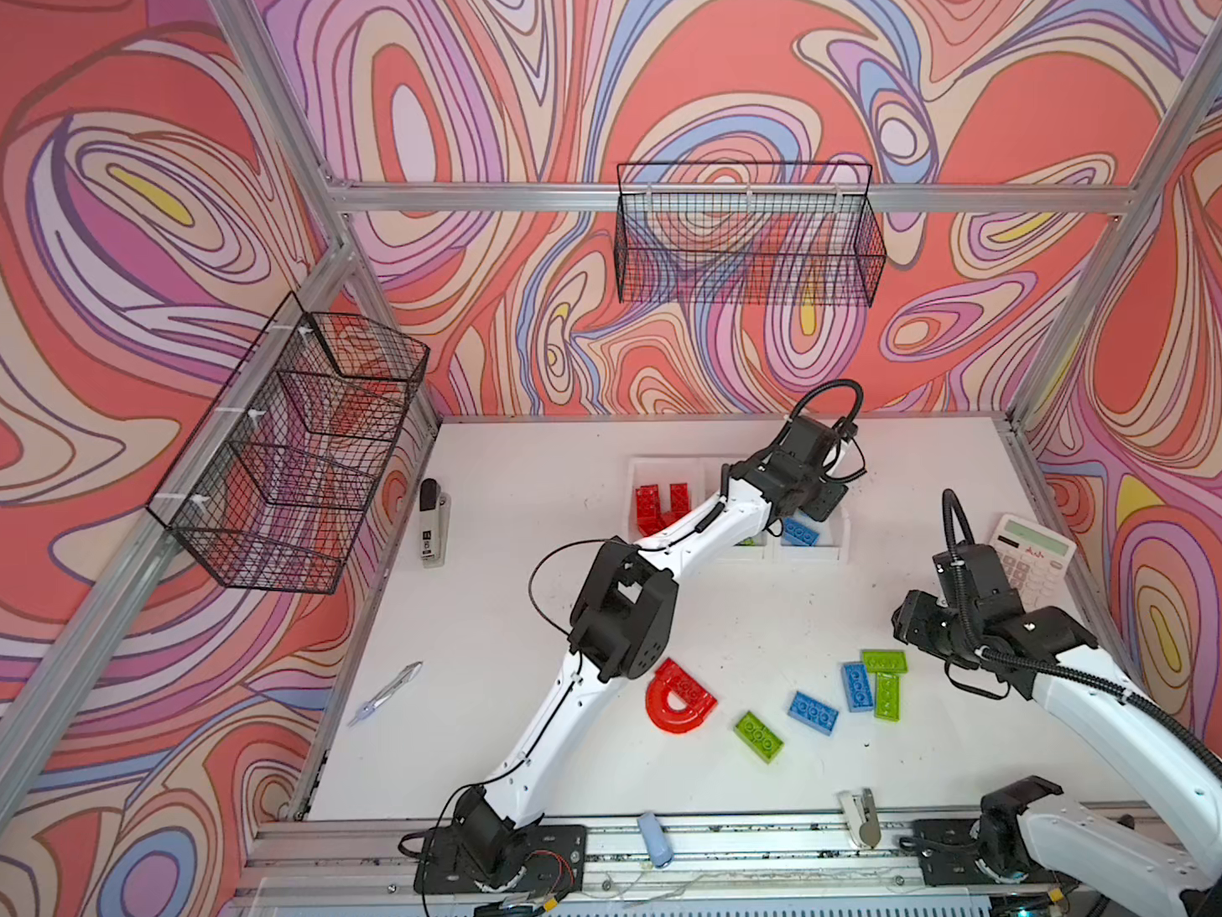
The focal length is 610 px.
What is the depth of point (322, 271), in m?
0.902
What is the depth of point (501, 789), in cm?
64.6
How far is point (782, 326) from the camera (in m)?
1.139
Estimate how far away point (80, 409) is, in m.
0.559
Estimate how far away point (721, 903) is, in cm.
72.1
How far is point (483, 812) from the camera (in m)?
0.648
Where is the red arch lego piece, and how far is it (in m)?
(675, 703), 0.865 m
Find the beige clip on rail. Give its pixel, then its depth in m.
(863, 825), 0.753 m
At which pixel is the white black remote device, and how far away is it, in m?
(434, 505), 1.041 m
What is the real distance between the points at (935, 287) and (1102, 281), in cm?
26.7
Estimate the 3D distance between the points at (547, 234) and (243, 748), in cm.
82.4
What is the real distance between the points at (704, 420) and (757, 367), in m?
0.163
